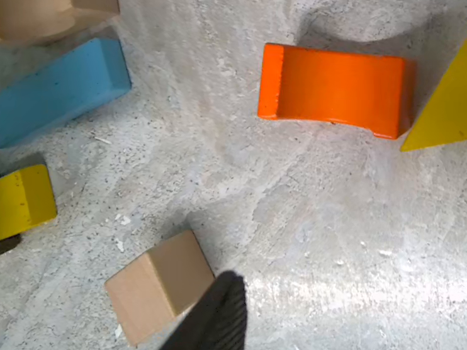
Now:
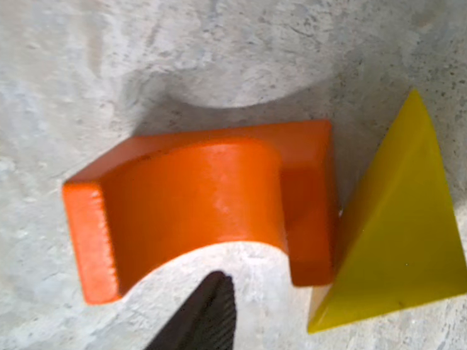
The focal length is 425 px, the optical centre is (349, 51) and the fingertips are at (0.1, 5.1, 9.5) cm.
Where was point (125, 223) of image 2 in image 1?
[290, 77]
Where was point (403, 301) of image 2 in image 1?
[463, 132]
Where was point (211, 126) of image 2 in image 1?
[348, 49]
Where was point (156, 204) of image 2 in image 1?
[314, 73]
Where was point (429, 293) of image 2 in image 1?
out of view
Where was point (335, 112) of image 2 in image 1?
[428, 38]
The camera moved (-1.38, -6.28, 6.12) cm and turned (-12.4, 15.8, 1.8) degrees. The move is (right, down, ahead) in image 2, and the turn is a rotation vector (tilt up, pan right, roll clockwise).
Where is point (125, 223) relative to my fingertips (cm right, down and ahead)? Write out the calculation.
Same point in image 1: (290, 77)
Lens distortion: small
With the camera's turn undone = (290, 77) rotated by (12.4, -15.8, -1.8) degrees = (160, -14)
Disparity in y = -14 - 223 = -237 px
Pixels from centre = -14 - 51 = -65 px
Depth = (focal length * move down - pixels from centre * move ahead) / disparity = (425 * (-6.28) - (-65) * 6.12) / (-237) = (-2669 - (-397.8)) / (-237) = -2271.2 / (-237) = 9.6 cm
Right of the camera ≈ -5.1 cm
Down from the camera ≈ 3.6 cm
From the fingertips = (right, down, depth) - fingertips = (-5.1, 3.6, 9.6) - (0.1, 5.1, 9.5) = (-5.2, -1.5, 0.1) cm
If I closed now, would that point be between the fingertips? no
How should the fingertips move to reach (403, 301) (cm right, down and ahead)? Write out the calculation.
Same point in image 1: (463, 132)
Lens distortion: small
With the camera's turn undone = (463, 132) rotated by (12.4, -15.8, -1.8) degrees = (343, 36)
Disparity in y = 36 - 301 = -265 px
Pixels from centre = 36 - 51 = -15 px
Depth = (focal length * move down - pixels from centre * move ahead) / disparity = (425 * (-6.28) - (-15) * 6.12) / (-265) = (-2669 - (-91.8)) / (-265) = -2577.2 / (-265) = 9.7 cm
Right of the camera ≈ 1.2 cm
Down from the camera ≈ 5.4 cm
From the fingertips = (right, down, depth) - fingertips = (1.2, 5.4, 9.7) - (0.1, 5.1, 9.5) = (1.1, 0.3, 0.2) cm
If I closed now, would that point be between the fingertips? yes
